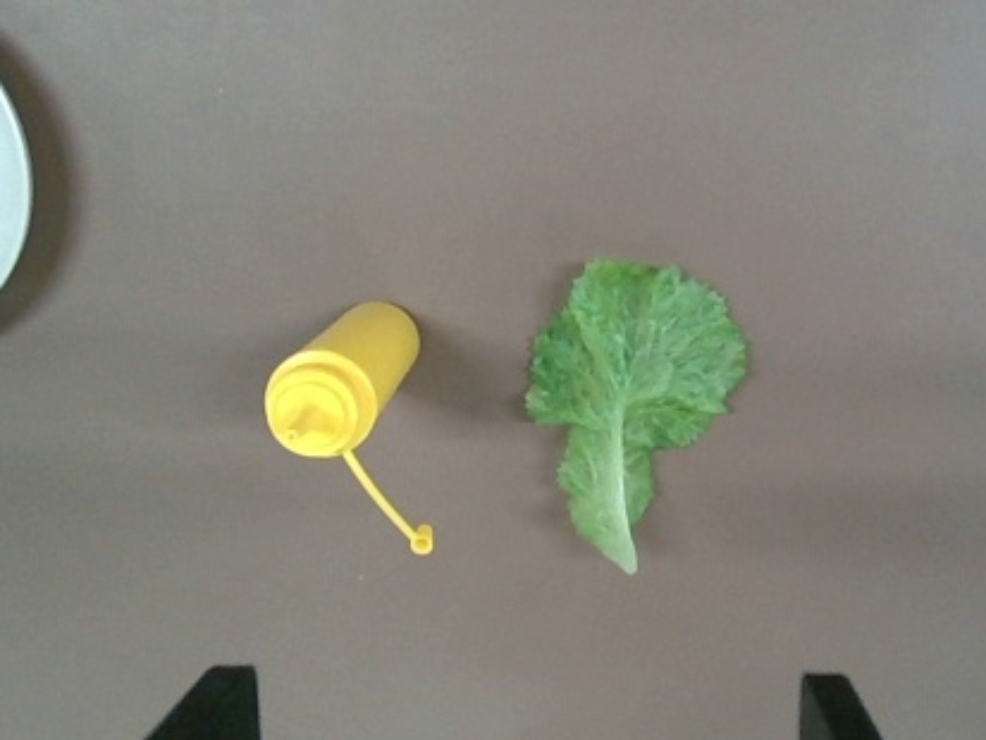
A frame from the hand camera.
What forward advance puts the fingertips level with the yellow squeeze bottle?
0.224 meters
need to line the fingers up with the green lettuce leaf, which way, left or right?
Right
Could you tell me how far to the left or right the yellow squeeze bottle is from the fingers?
Left 0.098 meters
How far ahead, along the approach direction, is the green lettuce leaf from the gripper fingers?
0.353 meters
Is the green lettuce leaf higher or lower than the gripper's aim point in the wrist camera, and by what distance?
Up 0.015 meters
